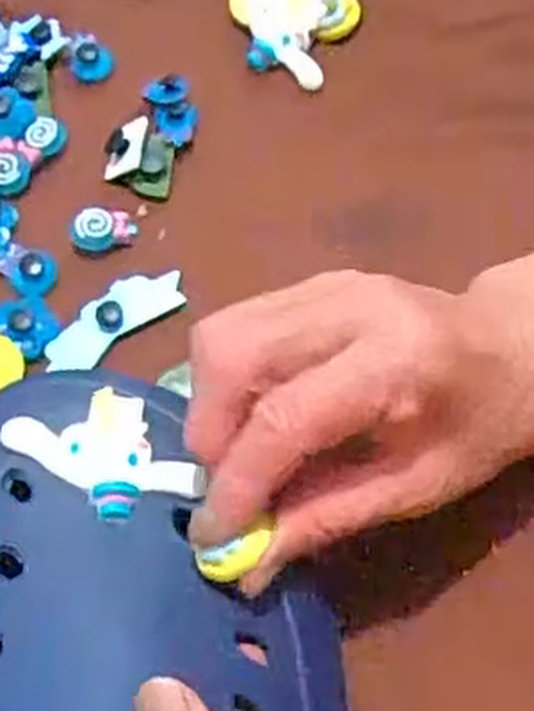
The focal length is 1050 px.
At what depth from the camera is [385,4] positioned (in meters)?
0.456

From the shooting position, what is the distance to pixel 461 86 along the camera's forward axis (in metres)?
0.448

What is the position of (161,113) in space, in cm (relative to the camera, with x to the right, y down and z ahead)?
(-4.5, -10.2, 43.4)

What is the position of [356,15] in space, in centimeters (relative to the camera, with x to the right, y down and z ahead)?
(3.9, -14.9, 44.8)

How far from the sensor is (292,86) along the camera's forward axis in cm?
45.6

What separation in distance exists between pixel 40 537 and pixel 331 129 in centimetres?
23.4

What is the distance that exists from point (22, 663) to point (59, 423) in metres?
0.072

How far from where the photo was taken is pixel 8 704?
0.928 ft

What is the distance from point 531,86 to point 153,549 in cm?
26.1

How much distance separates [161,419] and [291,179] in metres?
0.181

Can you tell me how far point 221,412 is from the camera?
0.291m

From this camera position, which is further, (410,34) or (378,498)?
(410,34)

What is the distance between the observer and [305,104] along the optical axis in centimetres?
45.8

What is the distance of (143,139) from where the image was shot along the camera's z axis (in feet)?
1.399

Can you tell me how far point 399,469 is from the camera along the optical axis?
302mm

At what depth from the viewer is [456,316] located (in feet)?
1.005

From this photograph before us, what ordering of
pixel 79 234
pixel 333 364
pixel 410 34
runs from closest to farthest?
pixel 333 364 < pixel 79 234 < pixel 410 34

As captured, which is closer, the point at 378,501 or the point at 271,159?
the point at 378,501

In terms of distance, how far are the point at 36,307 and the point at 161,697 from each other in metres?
0.197

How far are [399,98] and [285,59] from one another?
0.053 meters

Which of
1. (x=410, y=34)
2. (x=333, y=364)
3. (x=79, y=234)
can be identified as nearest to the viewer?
(x=333, y=364)

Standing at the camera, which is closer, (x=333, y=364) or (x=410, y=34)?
(x=333, y=364)
